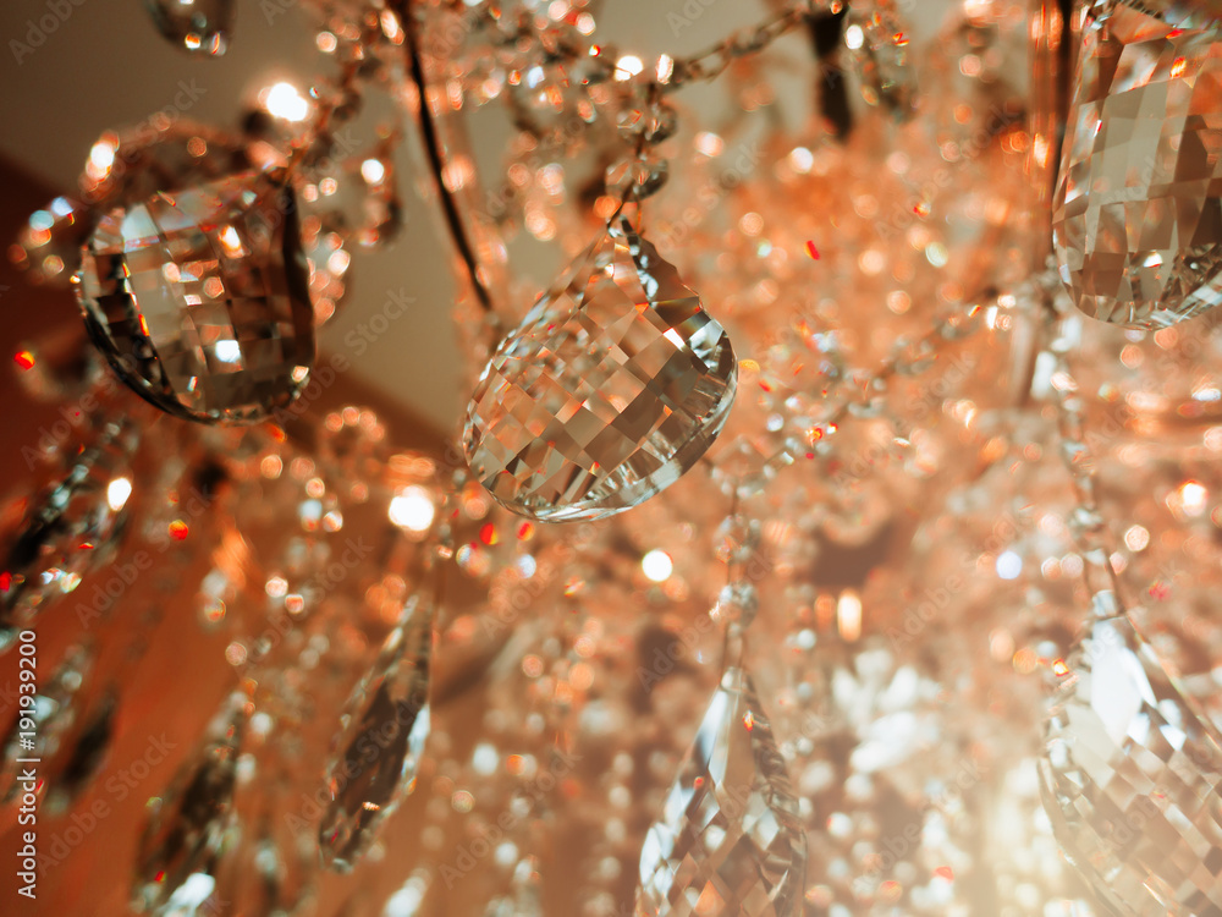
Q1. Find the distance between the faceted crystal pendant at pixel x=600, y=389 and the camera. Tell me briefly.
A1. The depth is 13.7 cm.

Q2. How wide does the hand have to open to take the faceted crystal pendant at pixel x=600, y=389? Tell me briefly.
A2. 3.8 cm or so.

